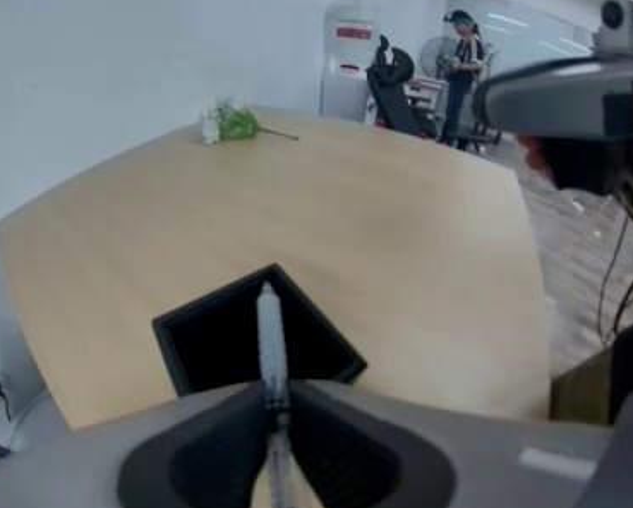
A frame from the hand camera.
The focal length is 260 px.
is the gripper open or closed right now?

The gripper looks closed, with its fingers together.

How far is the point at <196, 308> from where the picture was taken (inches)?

Its depth is about 5.7 inches.

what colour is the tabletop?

It's a light wood tan.

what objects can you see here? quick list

Table, black open box, artificial-looking flowers, fan, person, gripper

